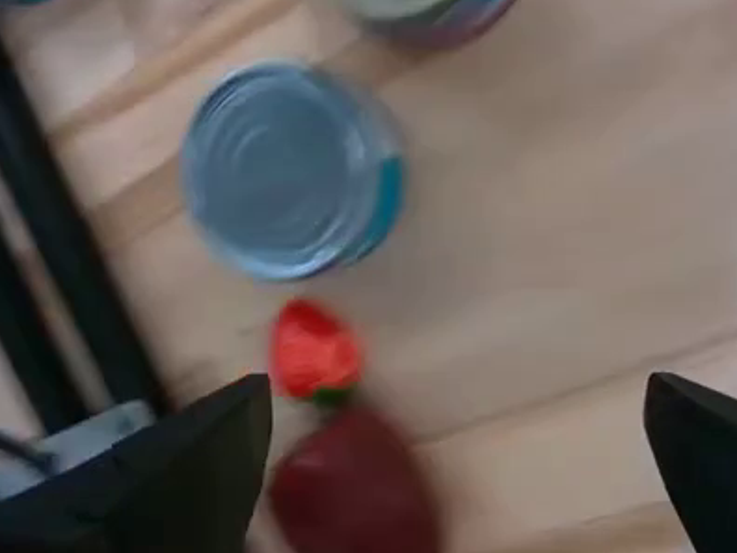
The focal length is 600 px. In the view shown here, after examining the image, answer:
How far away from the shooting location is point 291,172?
0.23 m

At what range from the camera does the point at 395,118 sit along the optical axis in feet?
0.81

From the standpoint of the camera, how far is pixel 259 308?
28.6cm

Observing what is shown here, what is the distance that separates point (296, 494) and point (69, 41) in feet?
0.78

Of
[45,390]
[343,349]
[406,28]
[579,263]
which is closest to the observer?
[406,28]

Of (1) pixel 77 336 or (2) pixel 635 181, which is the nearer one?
(2) pixel 635 181

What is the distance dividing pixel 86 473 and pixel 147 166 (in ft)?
0.81

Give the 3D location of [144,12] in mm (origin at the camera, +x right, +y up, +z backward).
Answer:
(-101, 119, -280)

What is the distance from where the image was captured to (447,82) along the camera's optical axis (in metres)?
0.24

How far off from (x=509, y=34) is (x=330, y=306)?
134mm

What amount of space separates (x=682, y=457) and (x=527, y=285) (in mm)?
150

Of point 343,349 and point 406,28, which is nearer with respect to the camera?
point 406,28

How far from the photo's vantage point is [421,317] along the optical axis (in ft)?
0.84

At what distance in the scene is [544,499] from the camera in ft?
0.83

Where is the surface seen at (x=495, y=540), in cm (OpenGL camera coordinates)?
(5.7, -11.8, -26.3)

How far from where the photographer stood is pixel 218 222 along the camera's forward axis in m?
0.25

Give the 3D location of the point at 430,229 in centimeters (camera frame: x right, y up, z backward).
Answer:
(2.6, 1.9, -24.9)

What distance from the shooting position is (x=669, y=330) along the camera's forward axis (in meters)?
0.22

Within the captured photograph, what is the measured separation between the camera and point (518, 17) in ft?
0.73

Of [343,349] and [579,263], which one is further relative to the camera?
[343,349]

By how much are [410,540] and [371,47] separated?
200mm

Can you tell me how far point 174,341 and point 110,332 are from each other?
0.097 ft

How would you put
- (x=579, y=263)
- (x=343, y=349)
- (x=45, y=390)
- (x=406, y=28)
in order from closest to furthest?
(x=406, y=28), (x=579, y=263), (x=343, y=349), (x=45, y=390)
